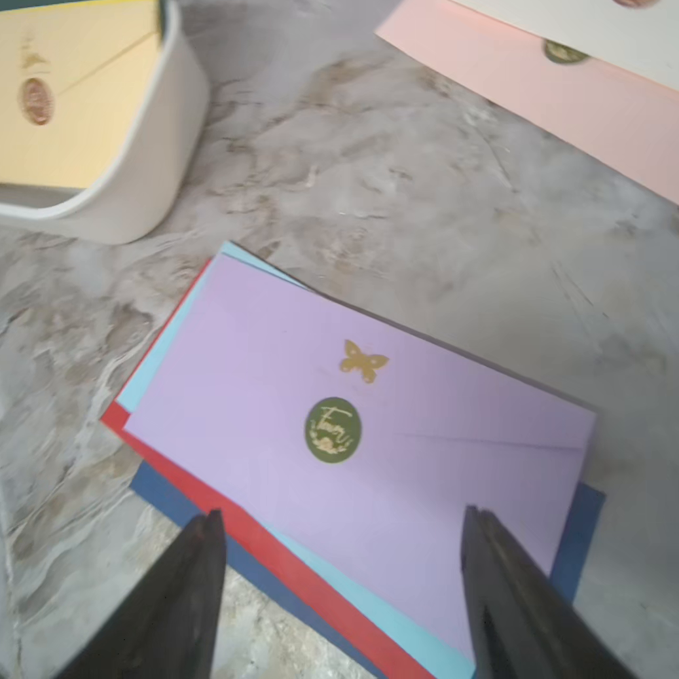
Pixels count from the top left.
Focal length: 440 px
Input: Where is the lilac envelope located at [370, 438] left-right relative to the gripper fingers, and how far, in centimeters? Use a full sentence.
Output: Measured sideways from the fingers, the position of the lilac envelope located at [370, 438] is 1.2 cm to the right.
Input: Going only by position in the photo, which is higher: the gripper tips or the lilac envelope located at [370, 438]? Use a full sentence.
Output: In the photo, the lilac envelope located at [370, 438] appears higher than the gripper tips.
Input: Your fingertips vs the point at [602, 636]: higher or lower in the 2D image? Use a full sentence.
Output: In the 2D image, the fingertips appear higher than the point at [602, 636].
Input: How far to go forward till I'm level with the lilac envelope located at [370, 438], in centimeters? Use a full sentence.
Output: Counting only the direction the gripper points, the lilac envelope located at [370, 438] is ahead of the jaw tips by 10.4 cm.
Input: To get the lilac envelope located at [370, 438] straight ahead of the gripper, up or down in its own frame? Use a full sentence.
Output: In the gripper's own frame, the vertical direction toward the lilac envelope located at [370, 438] is down.
